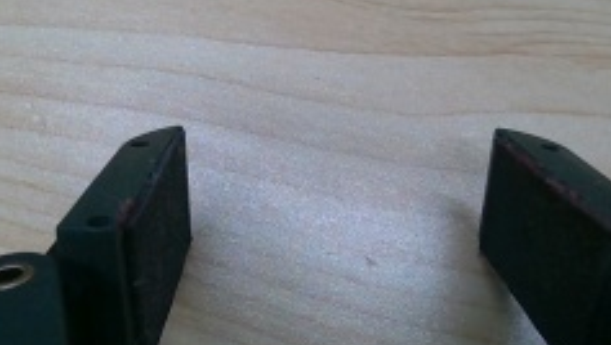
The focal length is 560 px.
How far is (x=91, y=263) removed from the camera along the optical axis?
0.219ft

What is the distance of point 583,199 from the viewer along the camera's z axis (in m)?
0.074

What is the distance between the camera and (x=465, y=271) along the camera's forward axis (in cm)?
11.2

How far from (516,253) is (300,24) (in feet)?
0.256

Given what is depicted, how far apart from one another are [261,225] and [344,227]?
1.7 cm

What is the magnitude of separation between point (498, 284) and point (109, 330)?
0.075 m

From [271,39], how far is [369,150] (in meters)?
0.037

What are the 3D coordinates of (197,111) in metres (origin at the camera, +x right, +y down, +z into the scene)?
(-0.025, -0.014, 0.126)

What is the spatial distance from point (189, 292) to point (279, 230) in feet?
0.070

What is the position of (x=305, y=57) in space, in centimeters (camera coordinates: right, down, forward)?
(0.0, -2.8, 13.4)

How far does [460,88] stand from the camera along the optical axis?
0.431ft

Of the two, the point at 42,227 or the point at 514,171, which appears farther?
the point at 42,227

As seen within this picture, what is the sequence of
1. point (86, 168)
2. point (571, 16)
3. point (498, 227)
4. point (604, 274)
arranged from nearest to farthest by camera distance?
point (604, 274) < point (498, 227) < point (86, 168) < point (571, 16)

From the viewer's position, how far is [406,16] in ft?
0.460

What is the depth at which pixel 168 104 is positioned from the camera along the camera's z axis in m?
0.127

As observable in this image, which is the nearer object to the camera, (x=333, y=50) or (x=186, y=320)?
(x=186, y=320)

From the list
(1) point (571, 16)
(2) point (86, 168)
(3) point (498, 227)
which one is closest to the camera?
(3) point (498, 227)

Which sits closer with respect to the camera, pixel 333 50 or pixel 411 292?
pixel 411 292

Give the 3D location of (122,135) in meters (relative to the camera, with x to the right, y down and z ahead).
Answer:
(-0.041, -0.008, 0.123)

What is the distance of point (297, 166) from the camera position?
12.1cm

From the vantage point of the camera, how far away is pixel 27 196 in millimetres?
116

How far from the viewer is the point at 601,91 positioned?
5.22 inches
